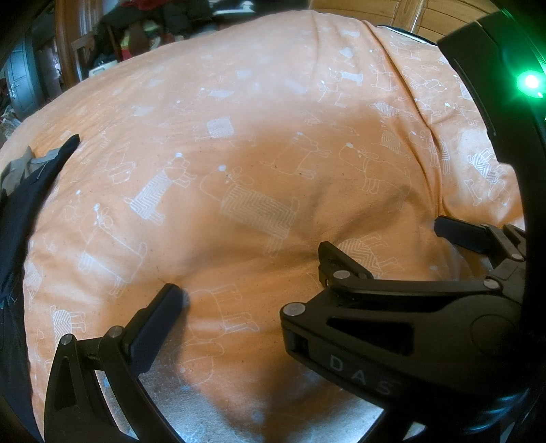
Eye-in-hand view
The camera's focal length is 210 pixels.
The direct distance between the point at x=269, y=231 and the orange dog-print bedding at x=259, y=136 works out to 9.3 cm.
Comparing the point at x=269, y=231 with the orange dog-print bedding at x=259, y=136, the object at greater depth is the orange dog-print bedding at x=259, y=136.
The z-distance from the camera to the point at x=202, y=94 is 21.2 cm.
